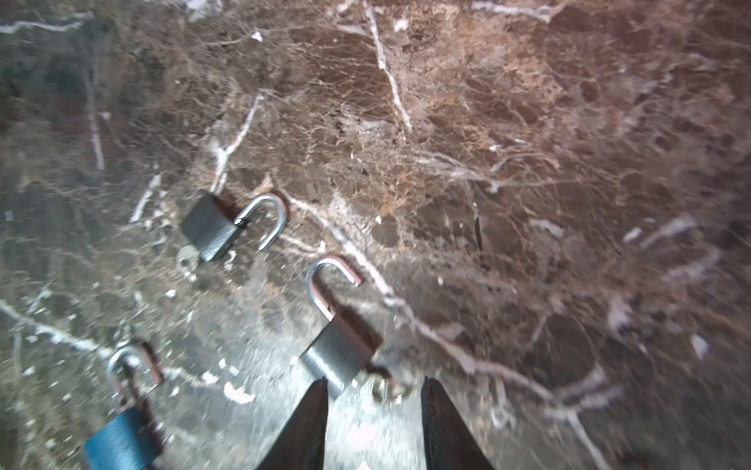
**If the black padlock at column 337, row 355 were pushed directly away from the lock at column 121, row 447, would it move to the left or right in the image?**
right

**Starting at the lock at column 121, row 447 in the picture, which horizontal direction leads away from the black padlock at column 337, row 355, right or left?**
left

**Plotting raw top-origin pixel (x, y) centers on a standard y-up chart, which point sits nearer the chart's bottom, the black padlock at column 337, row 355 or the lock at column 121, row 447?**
the black padlock

